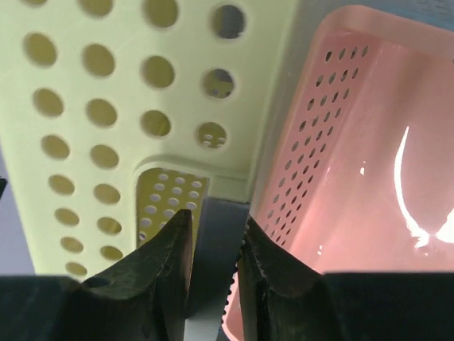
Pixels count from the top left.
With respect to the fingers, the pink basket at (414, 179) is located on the right.
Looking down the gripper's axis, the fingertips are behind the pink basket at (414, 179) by 0.082 metres.
